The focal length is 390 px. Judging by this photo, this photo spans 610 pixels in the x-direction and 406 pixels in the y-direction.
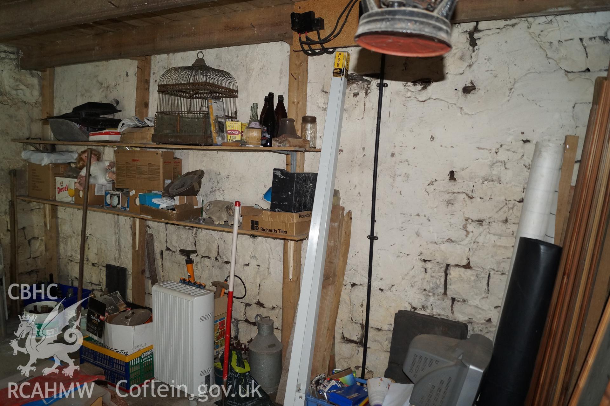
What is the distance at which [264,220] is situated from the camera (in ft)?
8.05

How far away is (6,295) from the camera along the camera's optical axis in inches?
149

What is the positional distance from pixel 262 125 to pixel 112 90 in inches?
71.1

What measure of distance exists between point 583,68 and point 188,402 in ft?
9.82

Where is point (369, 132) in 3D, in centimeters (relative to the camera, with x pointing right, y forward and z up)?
(40, 243, 44)

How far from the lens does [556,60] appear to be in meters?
1.95

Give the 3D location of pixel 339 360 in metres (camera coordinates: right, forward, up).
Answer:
(0.23, 2.63, -1.06)

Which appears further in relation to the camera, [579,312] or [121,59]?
[121,59]

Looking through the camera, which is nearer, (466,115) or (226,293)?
(466,115)

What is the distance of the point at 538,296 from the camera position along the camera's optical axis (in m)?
1.77

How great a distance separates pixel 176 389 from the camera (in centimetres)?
273

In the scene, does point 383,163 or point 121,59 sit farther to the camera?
point 121,59

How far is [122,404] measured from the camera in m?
2.37

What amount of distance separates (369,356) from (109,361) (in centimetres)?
181

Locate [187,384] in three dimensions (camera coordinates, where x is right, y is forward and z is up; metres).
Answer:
(-0.79, 2.62, -1.22)

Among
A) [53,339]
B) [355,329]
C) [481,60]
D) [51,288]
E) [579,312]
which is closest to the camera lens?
[579,312]

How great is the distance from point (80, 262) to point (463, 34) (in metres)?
3.48

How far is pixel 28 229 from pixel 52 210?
0.30 metres

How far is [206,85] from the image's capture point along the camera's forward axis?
8.55 ft

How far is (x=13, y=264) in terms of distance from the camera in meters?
3.85

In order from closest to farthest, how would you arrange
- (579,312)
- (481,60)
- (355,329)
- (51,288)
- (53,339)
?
(579,312) → (481,60) → (355,329) → (53,339) → (51,288)

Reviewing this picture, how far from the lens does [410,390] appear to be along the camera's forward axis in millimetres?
2109

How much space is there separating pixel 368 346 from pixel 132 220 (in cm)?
224
